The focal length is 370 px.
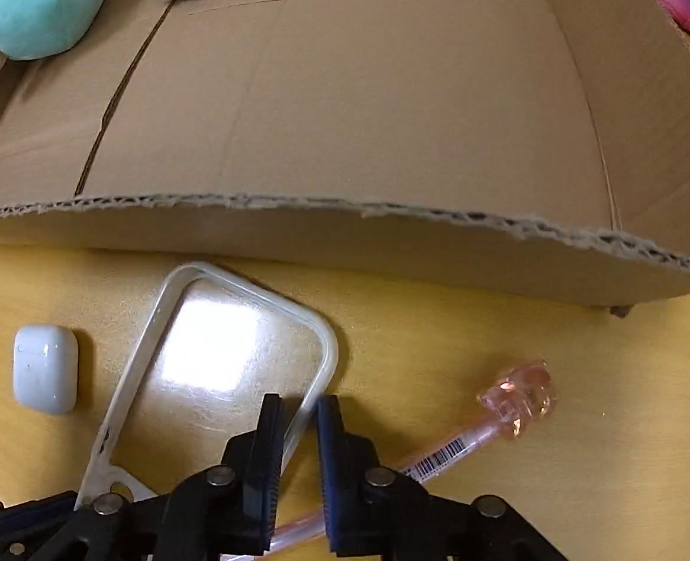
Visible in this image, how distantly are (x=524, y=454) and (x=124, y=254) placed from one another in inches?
7.50

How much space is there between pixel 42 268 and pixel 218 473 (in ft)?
0.54

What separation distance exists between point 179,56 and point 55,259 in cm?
13.5

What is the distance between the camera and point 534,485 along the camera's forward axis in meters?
0.11

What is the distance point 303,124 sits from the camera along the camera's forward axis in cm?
14.6

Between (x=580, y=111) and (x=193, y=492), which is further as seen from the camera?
(x=580, y=111)

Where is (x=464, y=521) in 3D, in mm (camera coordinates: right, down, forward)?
(29, 53, 66)

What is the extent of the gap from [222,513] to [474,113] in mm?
170

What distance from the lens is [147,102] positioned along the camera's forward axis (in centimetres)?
15.9

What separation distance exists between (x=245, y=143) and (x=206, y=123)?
0.03m

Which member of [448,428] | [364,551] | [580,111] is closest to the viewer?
[364,551]

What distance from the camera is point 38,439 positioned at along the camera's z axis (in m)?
0.13

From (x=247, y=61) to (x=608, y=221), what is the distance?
7.39 inches

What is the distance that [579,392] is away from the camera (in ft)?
0.39

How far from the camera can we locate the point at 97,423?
0.13 meters

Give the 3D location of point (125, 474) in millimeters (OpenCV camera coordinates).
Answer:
(-96, 86, 123)

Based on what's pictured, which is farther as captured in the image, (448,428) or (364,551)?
(448,428)

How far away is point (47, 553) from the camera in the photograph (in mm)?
37

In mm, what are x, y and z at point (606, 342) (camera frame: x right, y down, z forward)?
(111, 23, 122)

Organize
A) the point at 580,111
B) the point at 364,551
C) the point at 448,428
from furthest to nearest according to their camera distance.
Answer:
the point at 580,111, the point at 448,428, the point at 364,551

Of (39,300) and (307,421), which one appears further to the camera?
(39,300)

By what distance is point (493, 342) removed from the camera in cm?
12.6

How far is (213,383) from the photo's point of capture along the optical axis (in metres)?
0.13
